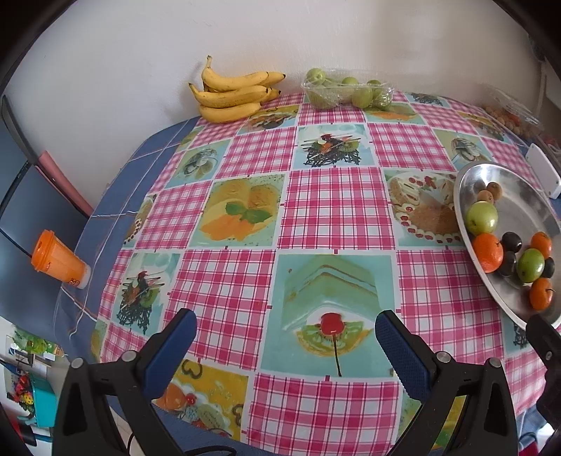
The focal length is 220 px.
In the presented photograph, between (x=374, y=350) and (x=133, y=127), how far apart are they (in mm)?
912

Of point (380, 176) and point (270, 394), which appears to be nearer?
point (270, 394)

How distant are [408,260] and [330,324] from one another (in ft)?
0.33

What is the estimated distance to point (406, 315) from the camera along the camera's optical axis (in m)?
0.16

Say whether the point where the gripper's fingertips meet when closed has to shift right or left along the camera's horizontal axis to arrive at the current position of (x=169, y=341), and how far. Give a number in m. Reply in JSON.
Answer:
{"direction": "left", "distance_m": 0.047}

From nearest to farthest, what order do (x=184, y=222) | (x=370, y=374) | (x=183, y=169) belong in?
1. (x=370, y=374)
2. (x=184, y=222)
3. (x=183, y=169)

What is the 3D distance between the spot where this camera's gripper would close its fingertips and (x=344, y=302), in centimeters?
7.6

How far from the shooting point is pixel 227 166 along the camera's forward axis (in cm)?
33.3

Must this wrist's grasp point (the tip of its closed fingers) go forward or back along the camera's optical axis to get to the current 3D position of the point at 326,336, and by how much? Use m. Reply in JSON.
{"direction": "forward", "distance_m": 0.040}

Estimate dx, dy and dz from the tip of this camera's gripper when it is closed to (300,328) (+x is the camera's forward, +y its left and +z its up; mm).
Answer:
(49, -14, -36)

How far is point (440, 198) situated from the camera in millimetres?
209

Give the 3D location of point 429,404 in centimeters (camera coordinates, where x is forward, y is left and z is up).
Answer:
(4.0, -4.3, -4.7)

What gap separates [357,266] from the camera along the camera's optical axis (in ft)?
0.65

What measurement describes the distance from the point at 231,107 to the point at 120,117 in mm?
523

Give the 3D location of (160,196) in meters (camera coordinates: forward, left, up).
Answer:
(0.341, 0.227, 0.094)

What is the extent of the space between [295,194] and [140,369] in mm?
243

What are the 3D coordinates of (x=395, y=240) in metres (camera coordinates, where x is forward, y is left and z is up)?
(0.200, -0.114, 0.007)

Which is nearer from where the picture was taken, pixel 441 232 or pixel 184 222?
pixel 441 232

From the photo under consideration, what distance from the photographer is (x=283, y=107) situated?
1.356 feet

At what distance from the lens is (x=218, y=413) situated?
149 millimetres

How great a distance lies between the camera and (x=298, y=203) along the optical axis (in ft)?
0.83

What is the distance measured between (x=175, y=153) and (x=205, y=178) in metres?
0.19

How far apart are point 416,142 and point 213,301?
0.36 meters

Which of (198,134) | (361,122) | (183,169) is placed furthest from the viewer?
(198,134)

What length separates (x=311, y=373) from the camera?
0.16 m

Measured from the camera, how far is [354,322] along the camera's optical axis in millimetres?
171

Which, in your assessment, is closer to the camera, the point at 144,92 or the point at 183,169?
the point at 183,169
